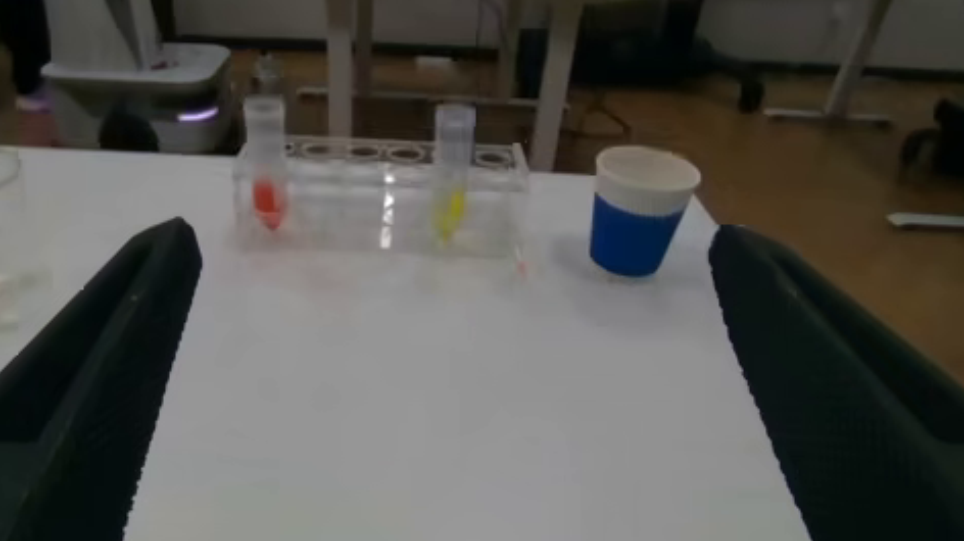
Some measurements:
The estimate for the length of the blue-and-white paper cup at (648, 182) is 0.105 meters.
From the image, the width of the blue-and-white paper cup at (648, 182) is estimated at 0.065 meters.
